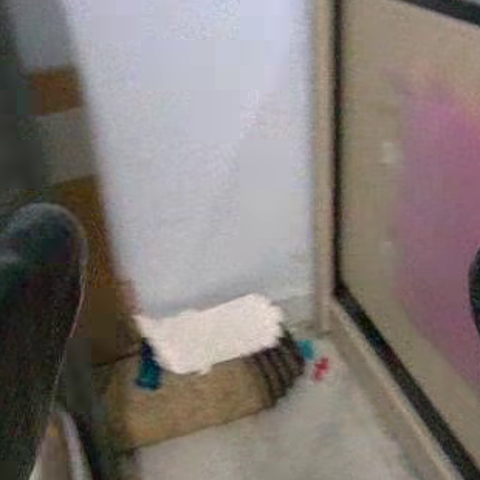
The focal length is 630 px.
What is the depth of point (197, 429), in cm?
106.9
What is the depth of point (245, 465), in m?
0.998
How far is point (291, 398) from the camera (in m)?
1.112
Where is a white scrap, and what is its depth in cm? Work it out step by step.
Pixel: (189, 341)
Endpoints: (153, 348), (279, 323)
Size in the image = √((279 − 153)² + (348 − 323)²) = 128 px
Actual size ≈ 22.9 cm
Depth = focal length × actual size / size in the image = 630 × 22.9 / 128 = 112.7 cm
